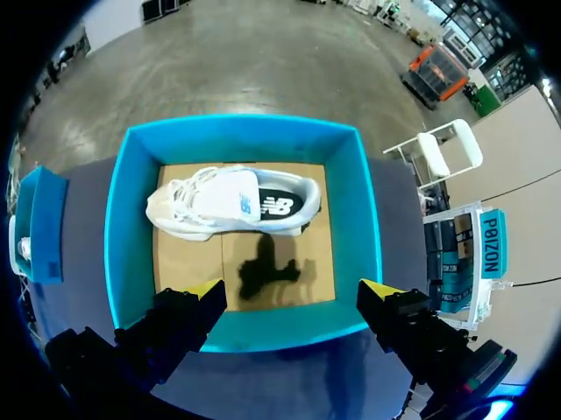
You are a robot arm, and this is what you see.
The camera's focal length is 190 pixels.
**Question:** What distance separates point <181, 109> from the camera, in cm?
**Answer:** about 112.5cm

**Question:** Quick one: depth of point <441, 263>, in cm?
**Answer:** about 96.7cm

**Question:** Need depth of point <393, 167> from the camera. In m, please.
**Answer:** about 0.458m

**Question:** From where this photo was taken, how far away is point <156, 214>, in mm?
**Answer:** about 231mm

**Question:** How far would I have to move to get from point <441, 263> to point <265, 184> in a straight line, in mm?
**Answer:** about 1353mm

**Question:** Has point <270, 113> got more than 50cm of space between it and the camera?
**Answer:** yes

